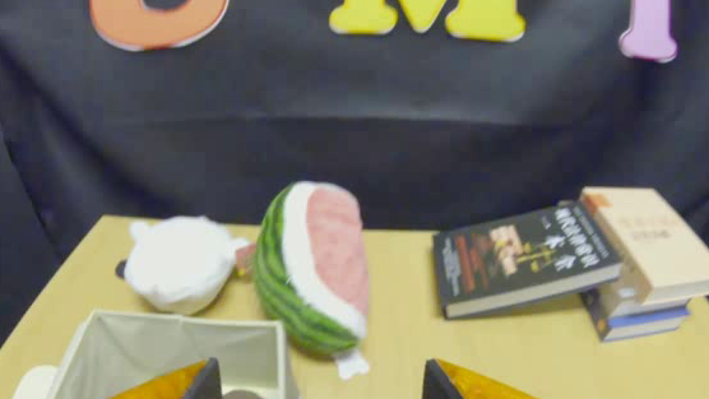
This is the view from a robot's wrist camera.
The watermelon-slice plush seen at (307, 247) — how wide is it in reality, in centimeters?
Close to 13.6 centimeters.

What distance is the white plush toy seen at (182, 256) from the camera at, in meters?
The camera is 0.510 meters from the white plush toy seen at (182, 256).

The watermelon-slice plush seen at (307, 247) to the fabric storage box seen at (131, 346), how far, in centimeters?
24.4 centimeters or so.

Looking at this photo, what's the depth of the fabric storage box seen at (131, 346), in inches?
The depth is 14.1 inches.

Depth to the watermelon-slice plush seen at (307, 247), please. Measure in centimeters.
Estimated at 48.7 centimeters.

